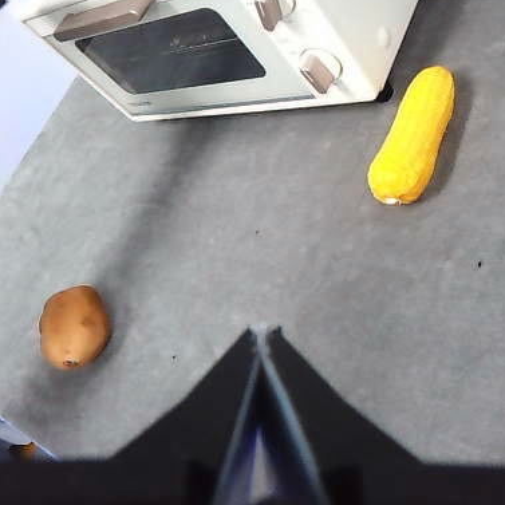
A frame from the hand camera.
From this photo, how wide is the yellow bumpy vegetable at [403, 164]?
A: 3.9 cm
B: 8.5 cm
C: 1.8 cm
-> A
Range to the yellow bumpy vegetable at [403, 164]?
A: 23.8 cm
B: 85.1 cm
C: 12.6 cm
D: 45.0 cm
-> D
